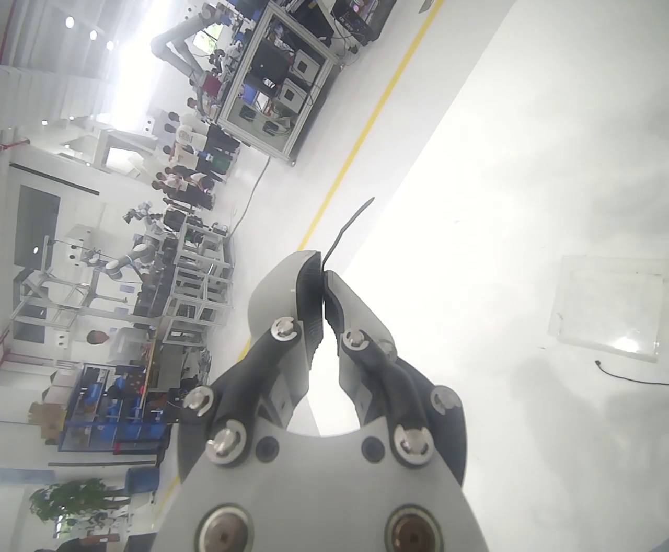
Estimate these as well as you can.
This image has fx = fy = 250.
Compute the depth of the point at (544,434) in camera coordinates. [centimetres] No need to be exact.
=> 27 centimetres
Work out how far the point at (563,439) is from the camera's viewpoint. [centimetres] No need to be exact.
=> 25 centimetres
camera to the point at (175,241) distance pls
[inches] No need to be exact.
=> 149 inches
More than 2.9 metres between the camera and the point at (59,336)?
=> Yes
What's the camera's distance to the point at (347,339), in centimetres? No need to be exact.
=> 9 centimetres
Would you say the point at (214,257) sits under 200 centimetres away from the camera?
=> No
